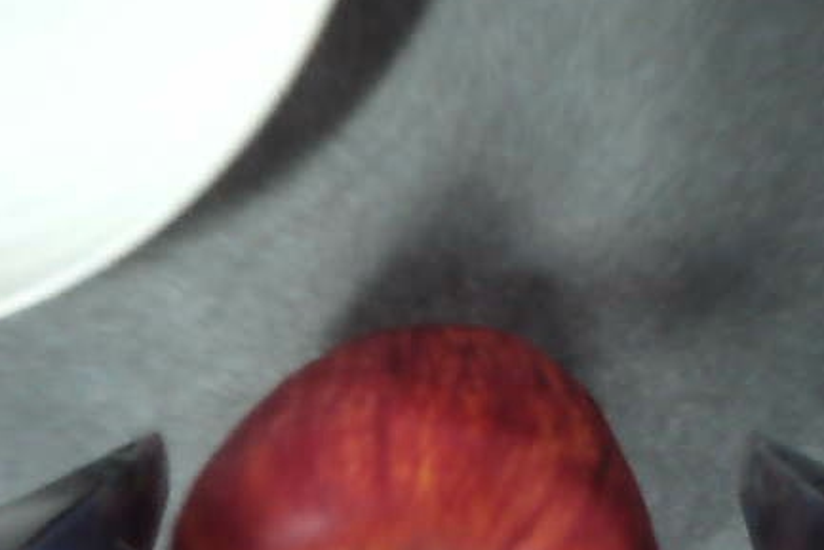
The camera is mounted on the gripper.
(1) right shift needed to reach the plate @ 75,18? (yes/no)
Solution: No
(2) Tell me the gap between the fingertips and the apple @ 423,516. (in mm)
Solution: It's 33 millimeters.
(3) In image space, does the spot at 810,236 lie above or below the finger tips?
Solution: The spot at 810,236 appears above the finger tips in the image.
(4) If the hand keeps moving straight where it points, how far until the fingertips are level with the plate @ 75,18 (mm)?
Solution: 56 millimeters in the pointing direction.
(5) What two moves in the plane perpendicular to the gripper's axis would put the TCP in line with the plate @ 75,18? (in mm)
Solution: It's 72 millimeters to the left and 62 millimeters up.
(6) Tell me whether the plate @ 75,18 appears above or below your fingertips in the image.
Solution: The plate @ 75,18 appears above the fingertips in the image.
